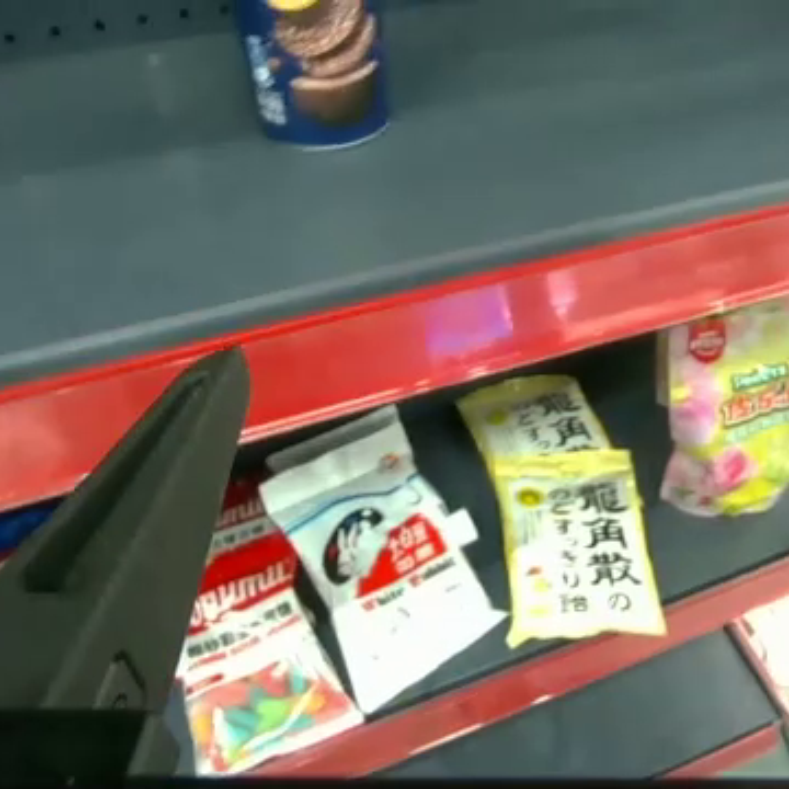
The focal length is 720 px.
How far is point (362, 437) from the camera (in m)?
0.661
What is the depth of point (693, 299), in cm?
30.4
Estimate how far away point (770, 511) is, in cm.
69.5
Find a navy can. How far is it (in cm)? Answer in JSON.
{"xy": [314, 55], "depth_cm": 31.2}
